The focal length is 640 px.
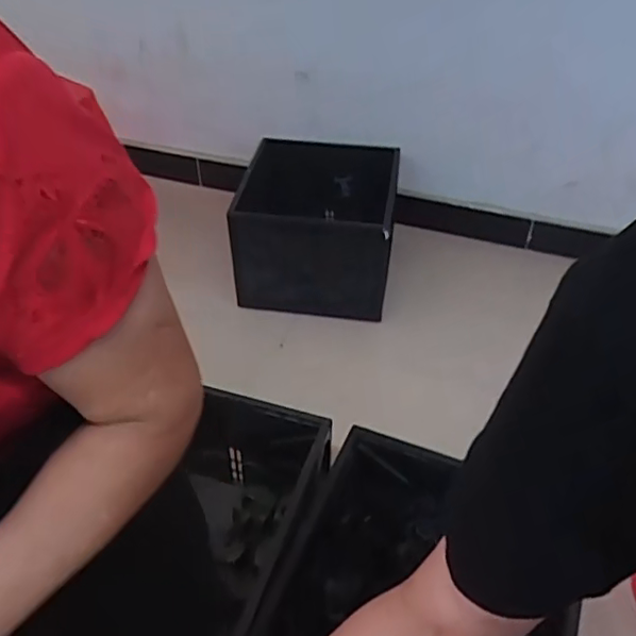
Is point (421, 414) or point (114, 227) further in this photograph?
point (421, 414)

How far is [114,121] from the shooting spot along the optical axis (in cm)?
184.4

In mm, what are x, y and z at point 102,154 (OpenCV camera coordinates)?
(-115, -87, 340)

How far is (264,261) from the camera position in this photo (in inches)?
65.13

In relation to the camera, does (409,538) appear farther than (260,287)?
No

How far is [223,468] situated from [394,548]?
1.528ft

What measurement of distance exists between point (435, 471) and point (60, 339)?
901 millimetres

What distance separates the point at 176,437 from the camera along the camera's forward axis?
1.416 ft

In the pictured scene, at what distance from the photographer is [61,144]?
31.1cm

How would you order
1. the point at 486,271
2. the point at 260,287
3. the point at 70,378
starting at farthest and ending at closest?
the point at 486,271, the point at 260,287, the point at 70,378

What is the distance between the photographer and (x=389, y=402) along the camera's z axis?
1.75 metres

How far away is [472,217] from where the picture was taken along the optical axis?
6.411ft

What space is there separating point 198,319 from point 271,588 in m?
0.81

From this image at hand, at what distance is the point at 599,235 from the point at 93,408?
1772 millimetres

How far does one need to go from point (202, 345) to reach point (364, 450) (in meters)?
0.66

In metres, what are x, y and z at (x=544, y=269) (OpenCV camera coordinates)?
(0.668, -0.143, 1.886)

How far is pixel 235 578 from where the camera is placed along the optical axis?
1137 millimetres

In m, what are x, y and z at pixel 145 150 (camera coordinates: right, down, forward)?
(-0.575, -0.557, 2.123)

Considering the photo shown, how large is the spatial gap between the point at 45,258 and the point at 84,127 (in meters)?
0.07

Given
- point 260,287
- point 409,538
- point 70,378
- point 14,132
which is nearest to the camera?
point 14,132

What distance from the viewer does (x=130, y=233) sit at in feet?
1.18

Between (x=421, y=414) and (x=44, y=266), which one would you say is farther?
(x=421, y=414)

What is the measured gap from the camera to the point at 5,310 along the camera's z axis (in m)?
0.33
